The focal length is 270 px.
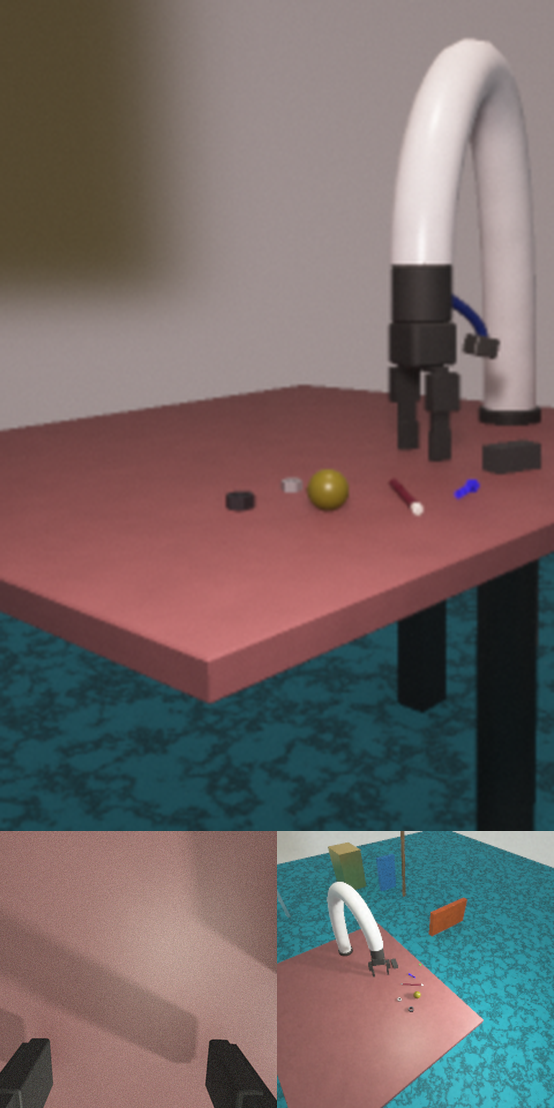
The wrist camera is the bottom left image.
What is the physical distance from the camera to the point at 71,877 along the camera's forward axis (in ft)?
0.359

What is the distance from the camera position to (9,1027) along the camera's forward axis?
12.5 cm

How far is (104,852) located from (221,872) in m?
0.048

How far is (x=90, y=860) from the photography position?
10.8 centimetres

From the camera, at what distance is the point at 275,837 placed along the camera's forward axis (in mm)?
109

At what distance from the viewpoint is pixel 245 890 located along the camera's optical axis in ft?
0.373

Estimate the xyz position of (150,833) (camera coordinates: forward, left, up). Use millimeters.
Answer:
(107, -5, 54)

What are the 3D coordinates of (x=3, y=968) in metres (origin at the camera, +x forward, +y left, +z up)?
(0.118, 0.059, 0.000)

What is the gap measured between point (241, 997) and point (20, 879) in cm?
10.9

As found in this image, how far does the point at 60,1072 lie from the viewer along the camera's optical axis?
132 millimetres

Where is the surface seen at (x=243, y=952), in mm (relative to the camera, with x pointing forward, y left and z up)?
(120, -46, 7)

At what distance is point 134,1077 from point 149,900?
0.279ft

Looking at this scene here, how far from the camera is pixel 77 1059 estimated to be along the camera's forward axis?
0.131 meters

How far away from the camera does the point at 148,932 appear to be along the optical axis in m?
0.116

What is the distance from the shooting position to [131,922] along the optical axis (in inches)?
4.53
